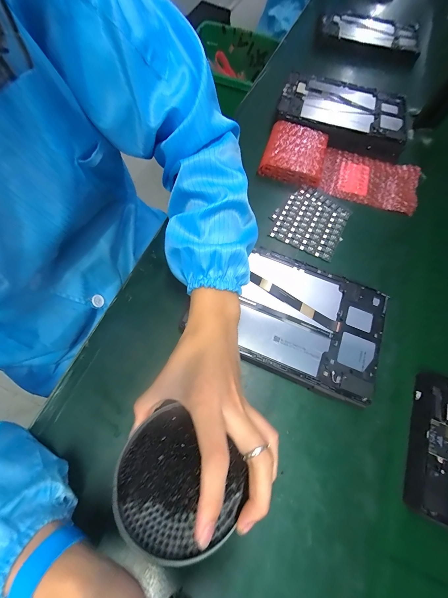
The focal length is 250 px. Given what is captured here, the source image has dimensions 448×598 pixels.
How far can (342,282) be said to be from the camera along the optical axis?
351 millimetres

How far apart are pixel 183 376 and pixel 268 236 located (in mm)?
270

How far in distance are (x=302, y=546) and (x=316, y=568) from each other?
0.81 inches

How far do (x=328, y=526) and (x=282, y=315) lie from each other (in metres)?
0.225

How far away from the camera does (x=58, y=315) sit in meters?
0.354

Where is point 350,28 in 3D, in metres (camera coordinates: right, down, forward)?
(0.388, -0.830, 0.779)

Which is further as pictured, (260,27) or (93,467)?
(260,27)

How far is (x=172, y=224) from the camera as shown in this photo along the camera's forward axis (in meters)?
0.270

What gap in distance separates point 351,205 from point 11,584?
1.886 feet

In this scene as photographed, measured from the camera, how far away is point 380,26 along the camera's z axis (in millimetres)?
762

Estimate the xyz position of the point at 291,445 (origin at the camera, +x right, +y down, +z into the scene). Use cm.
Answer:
(7.8, 16.9, 29.3)

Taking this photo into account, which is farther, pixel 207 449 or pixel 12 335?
pixel 12 335

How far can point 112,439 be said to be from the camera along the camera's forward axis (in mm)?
298

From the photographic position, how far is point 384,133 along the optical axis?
0.487 meters

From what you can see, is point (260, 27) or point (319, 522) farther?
point (260, 27)

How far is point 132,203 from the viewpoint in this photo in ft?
1.543

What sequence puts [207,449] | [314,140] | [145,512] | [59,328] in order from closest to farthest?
[207,449]
[145,512]
[59,328]
[314,140]

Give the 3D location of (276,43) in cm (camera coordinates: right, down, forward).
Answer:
(20.6, -99.9, 99.2)

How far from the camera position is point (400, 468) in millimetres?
293

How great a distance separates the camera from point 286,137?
0.475 metres

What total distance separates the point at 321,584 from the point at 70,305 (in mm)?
433

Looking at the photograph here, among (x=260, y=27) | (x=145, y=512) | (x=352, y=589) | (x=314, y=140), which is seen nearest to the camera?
(x=145, y=512)

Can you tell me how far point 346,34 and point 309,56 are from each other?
145 mm
